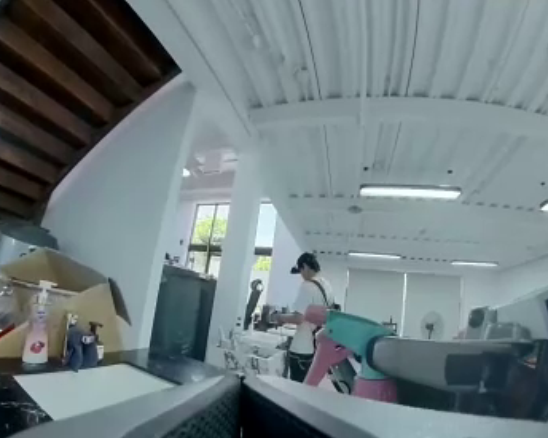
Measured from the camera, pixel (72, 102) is 1.42 m away.
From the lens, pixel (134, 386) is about 0.52 m away.
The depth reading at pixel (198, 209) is 3.84 m.
